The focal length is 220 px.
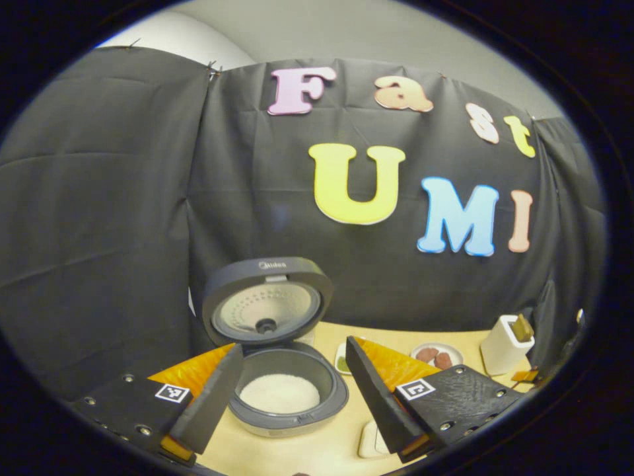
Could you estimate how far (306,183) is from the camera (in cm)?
82.0

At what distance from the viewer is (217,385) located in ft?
0.251

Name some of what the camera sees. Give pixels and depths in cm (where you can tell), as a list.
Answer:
- counter (331, 449)
- open rice cooker (282, 390): 39.3 cm

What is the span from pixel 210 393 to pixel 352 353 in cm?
9.8

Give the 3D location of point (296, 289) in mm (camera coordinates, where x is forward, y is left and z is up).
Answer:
(403, 40, -116)

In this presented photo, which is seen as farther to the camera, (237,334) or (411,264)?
(411,264)

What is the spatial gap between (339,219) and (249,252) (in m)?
0.425

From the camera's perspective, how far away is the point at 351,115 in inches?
29.29

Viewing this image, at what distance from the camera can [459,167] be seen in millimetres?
692

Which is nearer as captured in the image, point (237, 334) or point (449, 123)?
point (237, 334)

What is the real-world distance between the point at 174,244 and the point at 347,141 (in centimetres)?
90.3

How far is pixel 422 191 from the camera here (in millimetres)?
742

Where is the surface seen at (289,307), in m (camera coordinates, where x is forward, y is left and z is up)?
(0.433, 0.057, -0.171)

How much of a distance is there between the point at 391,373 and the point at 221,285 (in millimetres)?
280

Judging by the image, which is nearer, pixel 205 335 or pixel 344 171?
pixel 344 171

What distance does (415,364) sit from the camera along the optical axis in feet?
0.304

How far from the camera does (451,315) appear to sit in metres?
0.778

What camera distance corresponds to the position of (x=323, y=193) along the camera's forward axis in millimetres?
811
